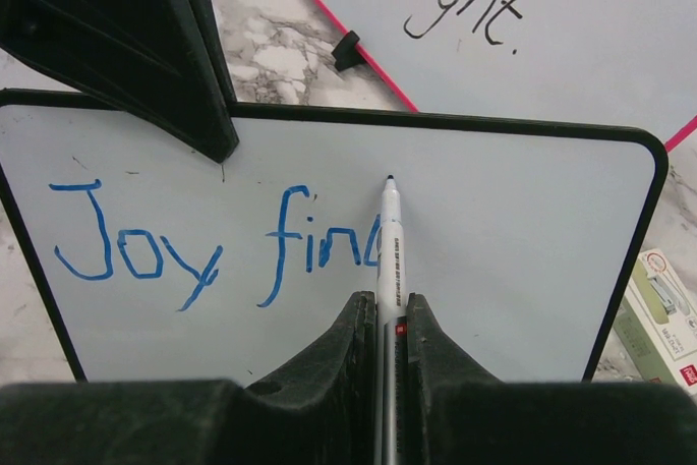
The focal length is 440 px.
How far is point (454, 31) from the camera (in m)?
0.38
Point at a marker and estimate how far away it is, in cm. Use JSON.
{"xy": [390, 351], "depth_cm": 12.4}
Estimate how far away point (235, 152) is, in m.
0.19
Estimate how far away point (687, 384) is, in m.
0.32
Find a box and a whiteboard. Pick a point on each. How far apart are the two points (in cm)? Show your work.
Box: pixel (681, 356), depth ≈ 32.4 cm
Whiteboard: pixel (192, 292), depth ≈ 22.2 cm
Offset in the image plane ≈ 31.7 cm
Depth offset = 32.4 − 22.2 = 10.2 cm
Total distance = √(offset in the image plane² + depth offset²) = √(31.7² + 10.2²) = 33.3 cm
